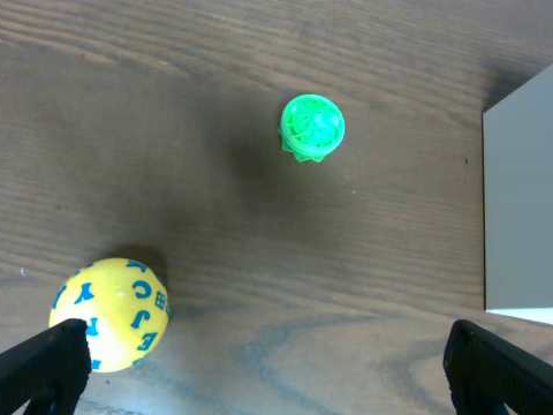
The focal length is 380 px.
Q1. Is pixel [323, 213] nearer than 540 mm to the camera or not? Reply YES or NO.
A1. YES

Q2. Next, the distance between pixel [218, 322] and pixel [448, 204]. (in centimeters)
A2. roughly 22 cm

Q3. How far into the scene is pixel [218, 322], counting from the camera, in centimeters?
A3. roughly 26 cm

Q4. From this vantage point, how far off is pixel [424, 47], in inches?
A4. roughly 15 in

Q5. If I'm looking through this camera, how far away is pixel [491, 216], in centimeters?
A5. roughly 32 cm

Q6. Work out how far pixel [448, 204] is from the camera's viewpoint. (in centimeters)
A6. roughly 33 cm

